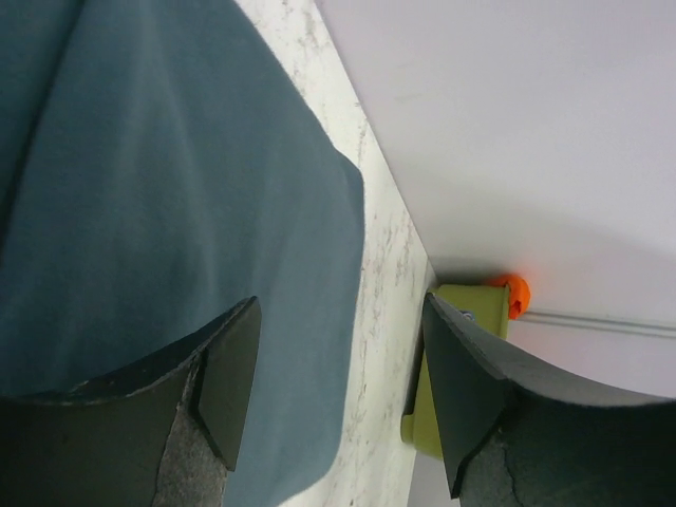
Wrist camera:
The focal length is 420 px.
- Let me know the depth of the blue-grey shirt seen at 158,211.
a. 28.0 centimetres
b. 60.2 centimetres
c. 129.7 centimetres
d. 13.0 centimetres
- d
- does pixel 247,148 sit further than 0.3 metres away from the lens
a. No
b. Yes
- a
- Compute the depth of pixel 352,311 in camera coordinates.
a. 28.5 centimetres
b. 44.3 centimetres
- a
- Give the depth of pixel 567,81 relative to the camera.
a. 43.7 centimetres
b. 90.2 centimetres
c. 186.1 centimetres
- a
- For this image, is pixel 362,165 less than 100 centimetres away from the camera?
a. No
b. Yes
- b
